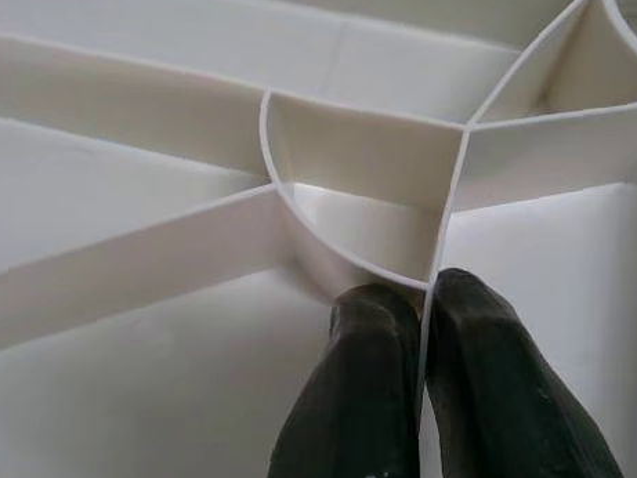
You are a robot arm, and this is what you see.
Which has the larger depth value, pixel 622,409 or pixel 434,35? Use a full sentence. Of pixel 622,409 and pixel 434,35, the one sitting further away is pixel 434,35.
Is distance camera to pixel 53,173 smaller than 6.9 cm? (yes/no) No
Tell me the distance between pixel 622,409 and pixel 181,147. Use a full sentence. Measured point to point, pixel 622,409 and pixel 181,147 are 11.0 cm apart.
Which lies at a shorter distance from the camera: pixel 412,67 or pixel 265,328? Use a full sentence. Weighing pixel 412,67 against pixel 265,328 for camera distance, the nearer is pixel 265,328.
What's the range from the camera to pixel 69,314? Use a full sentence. Pixel 69,314 appears at a camera distance of 12.3 cm.
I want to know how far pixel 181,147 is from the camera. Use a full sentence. The photo places pixel 181,147 at a depth of 13.4 cm.
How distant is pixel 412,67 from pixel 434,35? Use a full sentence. The Euclidean distance from pixel 434,35 to pixel 412,67 measures 1.1 cm.
